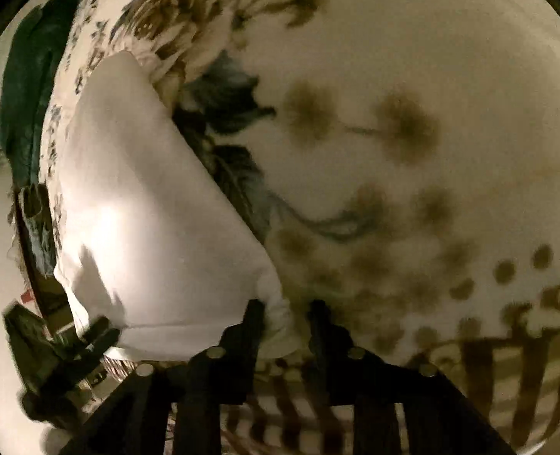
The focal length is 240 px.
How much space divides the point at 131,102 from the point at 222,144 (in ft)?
0.212

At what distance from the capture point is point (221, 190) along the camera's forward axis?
107 millimetres

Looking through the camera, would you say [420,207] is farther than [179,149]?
No

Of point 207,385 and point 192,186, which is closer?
point 207,385

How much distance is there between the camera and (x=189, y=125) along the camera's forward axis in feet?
0.338

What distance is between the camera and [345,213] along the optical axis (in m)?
0.086

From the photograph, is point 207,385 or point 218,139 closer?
point 207,385

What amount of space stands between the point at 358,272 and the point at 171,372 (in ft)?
0.261

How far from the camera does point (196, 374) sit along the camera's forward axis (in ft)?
0.196

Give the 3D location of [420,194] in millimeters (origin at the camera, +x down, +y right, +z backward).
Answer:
(-12, 48, -72)

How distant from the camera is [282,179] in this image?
0.092 m

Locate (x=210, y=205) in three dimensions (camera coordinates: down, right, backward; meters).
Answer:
(-0.010, -0.032, -0.107)

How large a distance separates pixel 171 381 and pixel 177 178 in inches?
3.46

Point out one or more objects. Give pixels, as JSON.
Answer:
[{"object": "dark green garment", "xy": [23, 100]}, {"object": "pants", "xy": [146, 224]}]

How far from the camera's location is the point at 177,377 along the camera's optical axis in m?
0.063

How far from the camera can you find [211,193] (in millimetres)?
107

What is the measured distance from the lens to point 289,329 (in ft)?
0.362

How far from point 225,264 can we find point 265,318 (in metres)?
0.033
